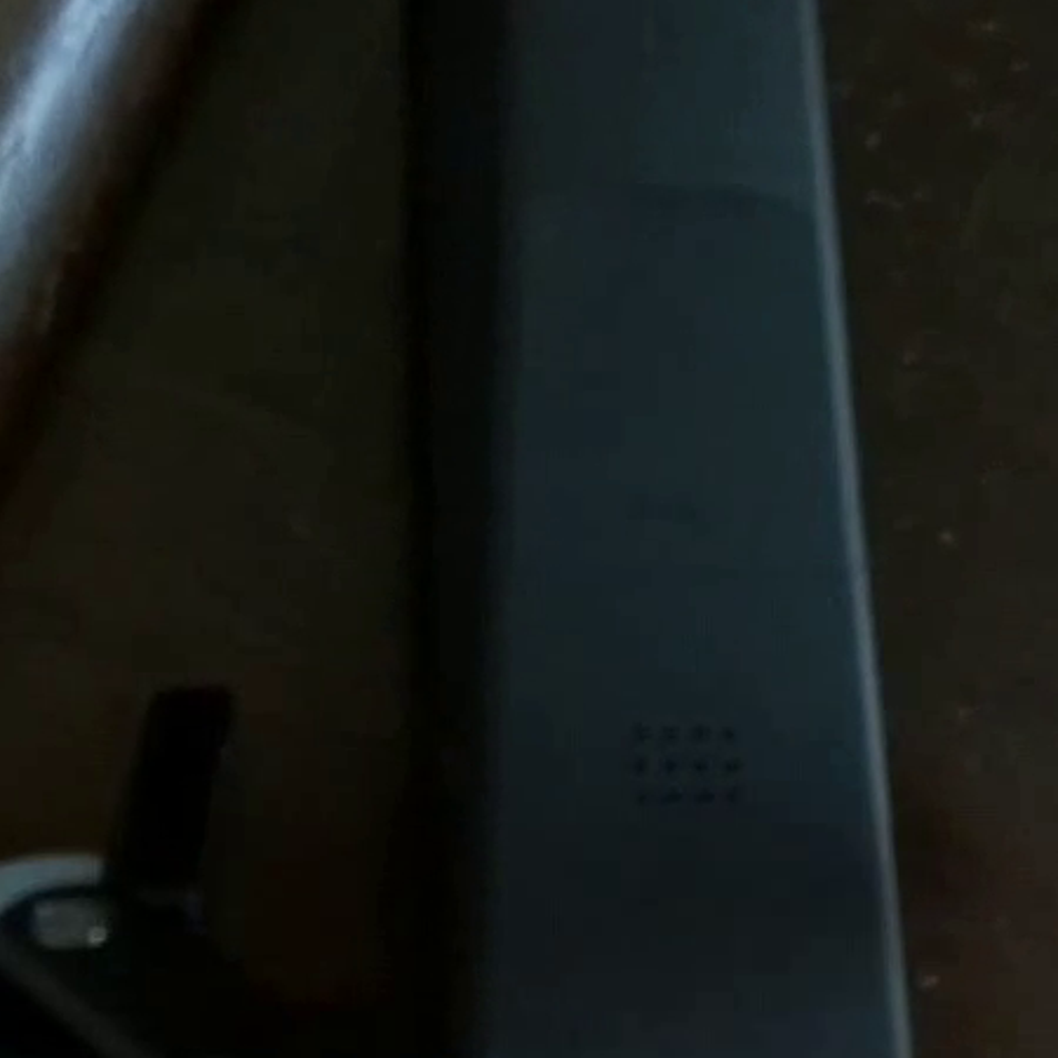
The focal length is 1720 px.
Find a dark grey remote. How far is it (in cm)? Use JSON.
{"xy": [678, 471], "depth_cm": 16.6}
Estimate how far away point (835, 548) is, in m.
0.166
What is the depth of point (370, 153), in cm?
19.5
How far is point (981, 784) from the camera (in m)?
0.189
